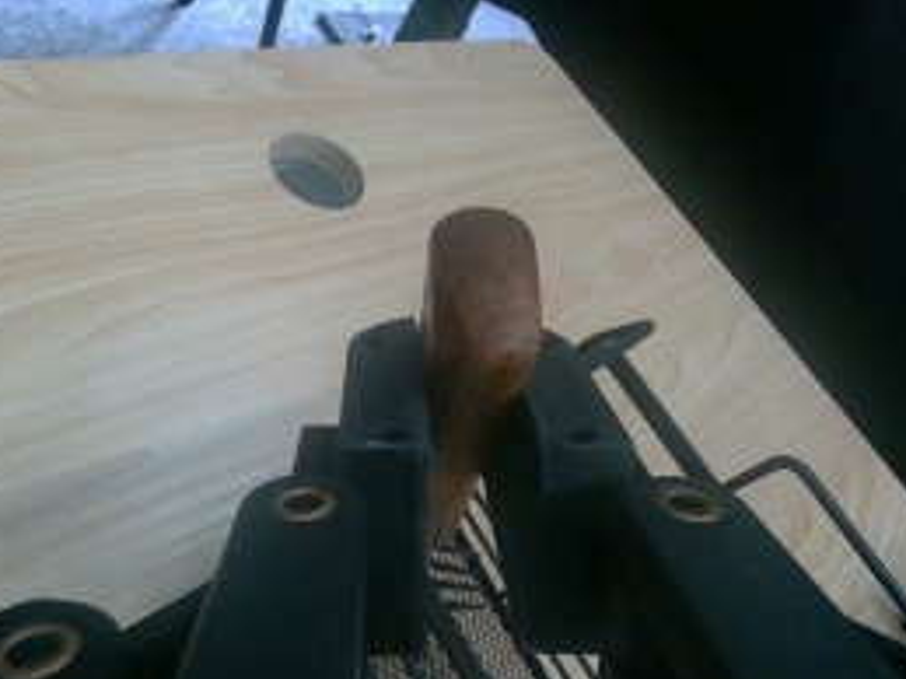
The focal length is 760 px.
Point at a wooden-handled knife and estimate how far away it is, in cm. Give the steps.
Location: (480, 295)
Endpoints: (428, 374), (526, 374)
Span in pixels = 526 - 428 = 98 px
Actual span ≈ 1.1 cm
Depth = focal length × actual span / span in pixels = 760 × 1.1 / 98 = 8.5 cm
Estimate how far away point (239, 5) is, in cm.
142.3
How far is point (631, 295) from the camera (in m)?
0.426
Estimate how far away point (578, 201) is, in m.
0.456
